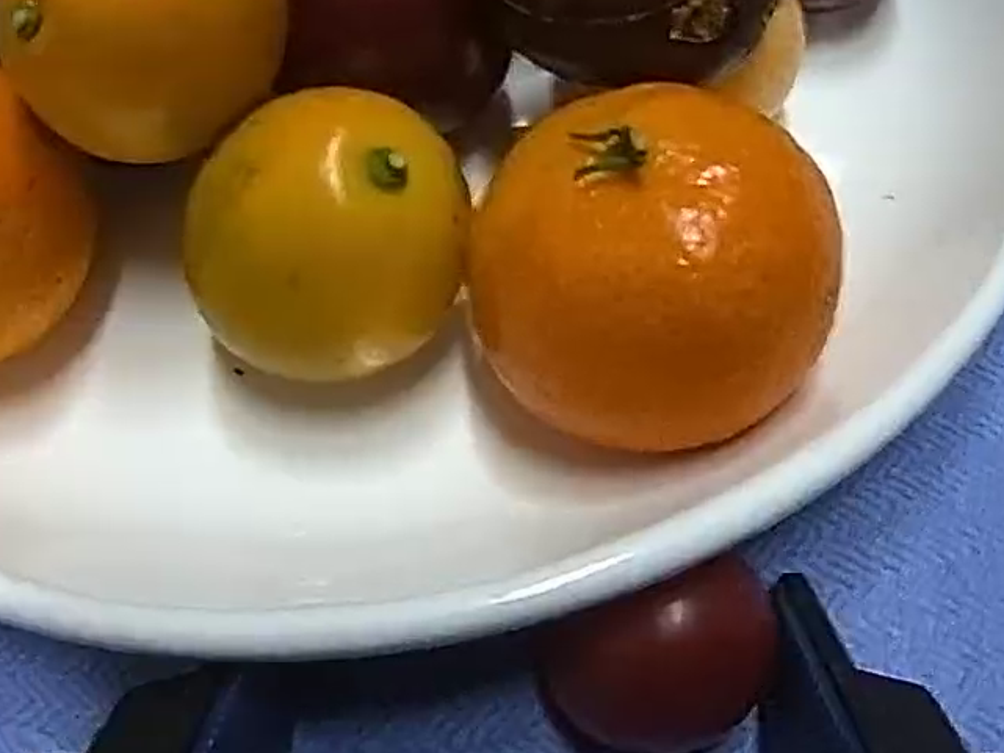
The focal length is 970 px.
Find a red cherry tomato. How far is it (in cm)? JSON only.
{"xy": [661, 672], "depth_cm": 10.0}
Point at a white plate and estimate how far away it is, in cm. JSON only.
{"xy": [121, 489], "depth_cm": 12.3}
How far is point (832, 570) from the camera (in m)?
0.128
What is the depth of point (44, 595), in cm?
9.0
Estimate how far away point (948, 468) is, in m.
0.135
